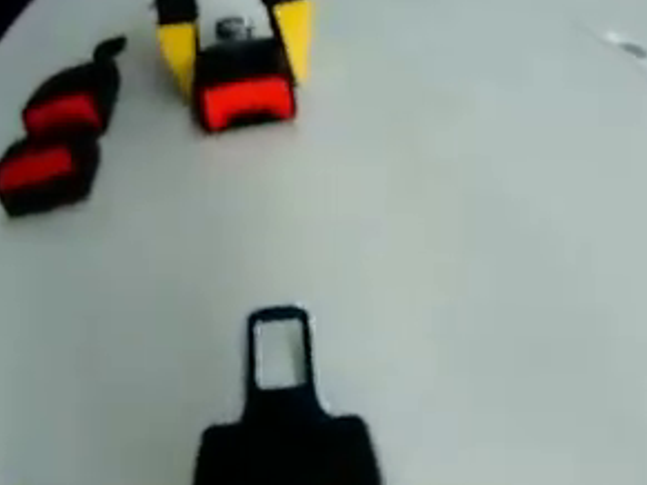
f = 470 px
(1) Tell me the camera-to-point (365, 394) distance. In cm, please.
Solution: 14.5 cm
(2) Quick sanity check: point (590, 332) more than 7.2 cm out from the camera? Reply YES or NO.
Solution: YES
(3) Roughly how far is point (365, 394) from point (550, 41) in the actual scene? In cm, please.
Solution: 34.0 cm
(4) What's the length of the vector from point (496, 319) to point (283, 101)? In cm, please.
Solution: 14.3 cm
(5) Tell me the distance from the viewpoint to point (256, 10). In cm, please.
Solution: 36.0 cm
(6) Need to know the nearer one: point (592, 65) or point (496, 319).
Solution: Point (496, 319)
